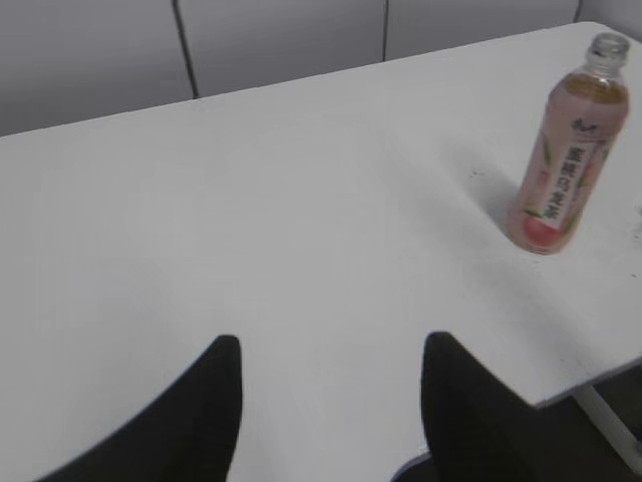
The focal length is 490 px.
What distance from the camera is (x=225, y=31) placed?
1.981 feet

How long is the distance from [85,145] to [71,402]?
0.953ft

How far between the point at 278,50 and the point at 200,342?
43.5 centimetres

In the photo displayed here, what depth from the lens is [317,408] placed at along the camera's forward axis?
0.307 m

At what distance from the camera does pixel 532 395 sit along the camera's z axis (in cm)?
31.4

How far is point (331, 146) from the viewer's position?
1.689ft

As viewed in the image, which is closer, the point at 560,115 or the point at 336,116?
the point at 560,115

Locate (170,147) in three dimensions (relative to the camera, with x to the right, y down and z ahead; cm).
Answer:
(-15.8, -8.2, 50.7)

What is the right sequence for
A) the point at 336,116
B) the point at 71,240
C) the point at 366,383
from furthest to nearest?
the point at 336,116, the point at 71,240, the point at 366,383

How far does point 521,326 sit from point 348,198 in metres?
0.183

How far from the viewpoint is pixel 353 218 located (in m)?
0.433

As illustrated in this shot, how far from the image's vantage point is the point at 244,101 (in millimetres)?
577

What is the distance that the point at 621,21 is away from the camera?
2.371 feet

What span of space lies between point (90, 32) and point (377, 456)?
1.724 ft

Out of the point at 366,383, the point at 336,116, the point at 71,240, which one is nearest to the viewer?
the point at 366,383

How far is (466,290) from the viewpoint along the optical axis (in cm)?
37.5

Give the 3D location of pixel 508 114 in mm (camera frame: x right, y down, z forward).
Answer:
(210, -128, 566)

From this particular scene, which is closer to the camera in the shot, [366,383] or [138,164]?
[366,383]

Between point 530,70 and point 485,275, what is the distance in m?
0.383

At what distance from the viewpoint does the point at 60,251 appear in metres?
0.399

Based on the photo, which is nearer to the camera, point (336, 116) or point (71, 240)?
point (71, 240)

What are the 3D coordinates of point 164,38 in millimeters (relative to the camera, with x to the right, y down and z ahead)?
(-188, -222, 584)

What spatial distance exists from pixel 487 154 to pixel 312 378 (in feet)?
1.015
